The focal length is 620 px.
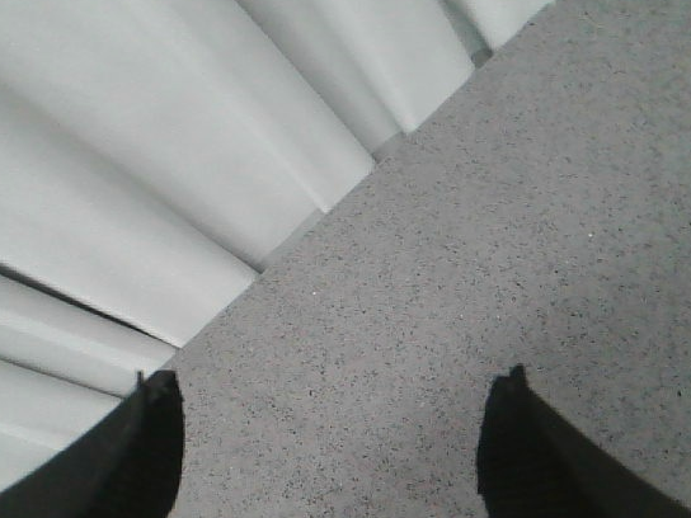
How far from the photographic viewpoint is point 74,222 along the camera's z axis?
17.51 inches

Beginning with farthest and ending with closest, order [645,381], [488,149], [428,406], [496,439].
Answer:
[488,149] > [428,406] > [645,381] > [496,439]

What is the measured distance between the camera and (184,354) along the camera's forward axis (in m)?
0.597

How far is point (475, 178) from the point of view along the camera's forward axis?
54.9 centimetres

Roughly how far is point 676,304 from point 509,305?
11.1 centimetres

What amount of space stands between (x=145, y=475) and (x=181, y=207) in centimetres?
46.3

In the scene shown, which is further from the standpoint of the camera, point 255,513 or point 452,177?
point 452,177

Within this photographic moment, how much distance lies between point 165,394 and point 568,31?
58.0 cm

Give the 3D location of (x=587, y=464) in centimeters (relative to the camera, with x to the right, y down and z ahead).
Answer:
(3.2, 2.7, 8.5)

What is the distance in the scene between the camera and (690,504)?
15.07 inches

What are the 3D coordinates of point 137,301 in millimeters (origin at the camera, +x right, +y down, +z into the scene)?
(-173, 35, 522)

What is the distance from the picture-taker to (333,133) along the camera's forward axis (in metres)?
0.535

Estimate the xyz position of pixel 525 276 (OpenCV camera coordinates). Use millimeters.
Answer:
(140, 13, 491)

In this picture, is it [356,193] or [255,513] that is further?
[356,193]

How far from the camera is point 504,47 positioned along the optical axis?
600mm

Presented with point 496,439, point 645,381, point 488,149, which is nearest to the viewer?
point 496,439

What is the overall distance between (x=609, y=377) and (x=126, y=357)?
39.1cm

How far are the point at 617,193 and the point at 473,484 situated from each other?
0.801 feet

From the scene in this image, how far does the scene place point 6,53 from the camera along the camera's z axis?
38.9 cm

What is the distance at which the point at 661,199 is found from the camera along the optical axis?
1.550 ft

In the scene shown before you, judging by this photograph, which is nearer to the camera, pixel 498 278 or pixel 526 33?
pixel 498 278

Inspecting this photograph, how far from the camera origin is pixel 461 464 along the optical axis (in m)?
0.448

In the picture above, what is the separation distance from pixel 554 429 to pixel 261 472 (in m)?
0.453
